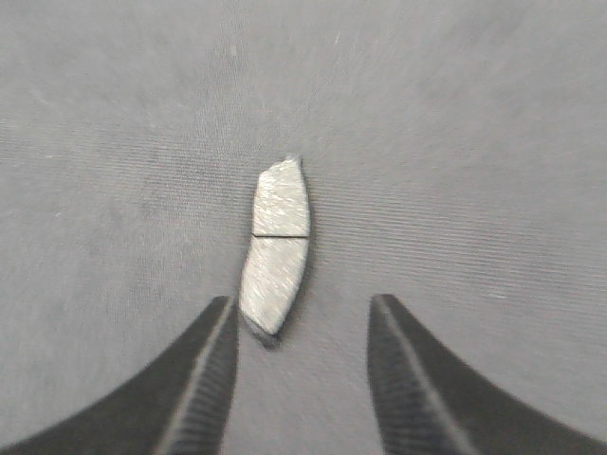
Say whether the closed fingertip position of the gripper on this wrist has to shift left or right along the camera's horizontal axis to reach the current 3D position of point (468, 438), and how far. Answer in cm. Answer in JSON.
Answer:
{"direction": "right", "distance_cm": 2.1}

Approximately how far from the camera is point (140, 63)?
0.33 m

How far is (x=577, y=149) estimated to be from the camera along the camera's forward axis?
26.8 centimetres

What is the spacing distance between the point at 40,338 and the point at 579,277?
30.4 centimetres

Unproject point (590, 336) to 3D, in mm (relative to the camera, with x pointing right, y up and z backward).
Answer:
(143, -63, -236)

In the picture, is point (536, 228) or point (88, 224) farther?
point (88, 224)

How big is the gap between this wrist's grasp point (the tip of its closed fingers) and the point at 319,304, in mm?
142

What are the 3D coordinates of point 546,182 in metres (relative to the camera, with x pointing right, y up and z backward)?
(0.136, 0.016, -0.264)

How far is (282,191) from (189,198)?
63 millimetres

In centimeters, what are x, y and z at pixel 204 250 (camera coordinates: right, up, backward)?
(-6.0, -2.4, -28.1)

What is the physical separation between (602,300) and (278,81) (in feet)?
0.74

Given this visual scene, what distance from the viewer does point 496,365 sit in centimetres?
23.8

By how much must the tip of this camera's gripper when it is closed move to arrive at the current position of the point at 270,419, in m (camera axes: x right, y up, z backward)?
(-0.017, -0.079, -0.125)

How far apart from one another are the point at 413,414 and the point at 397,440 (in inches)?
0.60

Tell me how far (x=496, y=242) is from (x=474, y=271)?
0.068ft

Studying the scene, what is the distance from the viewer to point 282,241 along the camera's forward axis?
0.26m

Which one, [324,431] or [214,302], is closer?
[214,302]

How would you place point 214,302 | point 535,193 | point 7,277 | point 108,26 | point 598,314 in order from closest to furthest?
point 214,302 < point 598,314 < point 535,193 < point 7,277 < point 108,26

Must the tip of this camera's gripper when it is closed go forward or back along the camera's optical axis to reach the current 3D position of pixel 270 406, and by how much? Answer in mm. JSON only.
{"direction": "forward", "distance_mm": 127}

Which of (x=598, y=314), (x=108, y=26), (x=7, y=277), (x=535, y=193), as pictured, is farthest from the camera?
(x=108, y=26)

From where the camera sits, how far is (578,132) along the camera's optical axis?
10.67 inches

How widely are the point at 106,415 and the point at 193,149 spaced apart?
0.827 feet

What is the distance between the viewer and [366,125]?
0.29m

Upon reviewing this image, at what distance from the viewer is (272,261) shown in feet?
0.85

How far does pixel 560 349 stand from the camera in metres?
0.24

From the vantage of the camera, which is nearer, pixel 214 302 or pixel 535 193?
pixel 214 302

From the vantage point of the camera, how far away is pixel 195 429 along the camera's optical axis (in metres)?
0.08
